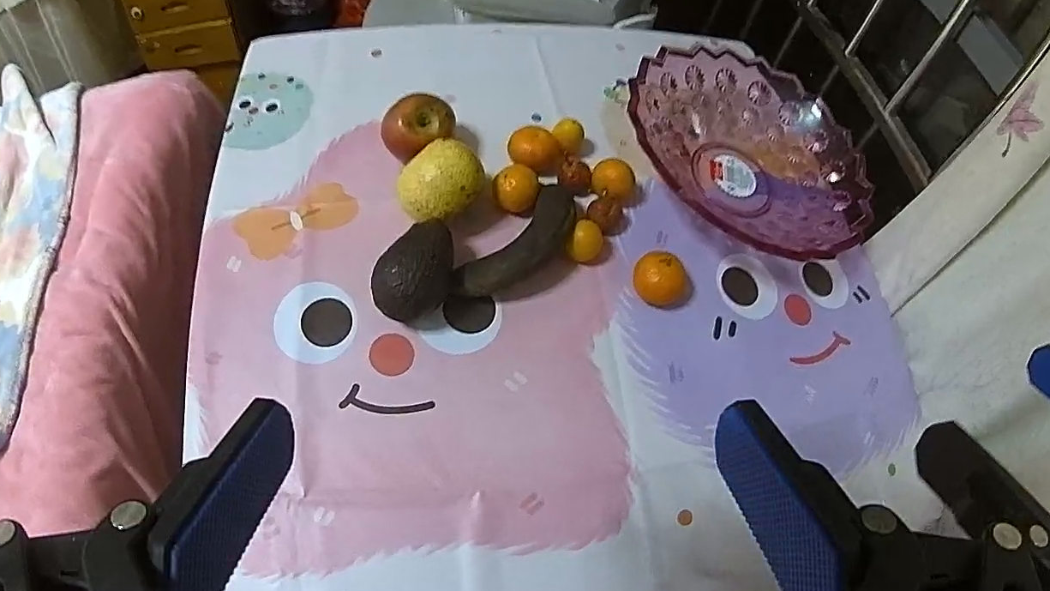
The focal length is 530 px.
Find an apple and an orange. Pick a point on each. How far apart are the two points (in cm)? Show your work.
Apple: pixel (417, 119), depth ≈ 44.2 cm
Orange: pixel (661, 278), depth ≈ 40.8 cm
Gap in the image plane ≈ 24.1 cm
Depth gap = 44.2 - 40.8 = 3.4 cm
Total distance = √(gap in the image plane² + depth gap²) = √(24.1² + 3.4²) = 24.3 cm
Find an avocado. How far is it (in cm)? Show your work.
Pixel: (413, 270)
Edge pixels: (380, 310), (451, 239)
Apparent span = √((451 - 380)² + (310 - 239)²) = 100 px
Physical span ≈ 7.4 cm
Depth = focal length · physical span / apparent span = 530 · 7.4 / 100 = 39.2 cm
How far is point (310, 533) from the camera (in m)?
0.314
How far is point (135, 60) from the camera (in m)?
1.256
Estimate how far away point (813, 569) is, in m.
0.067
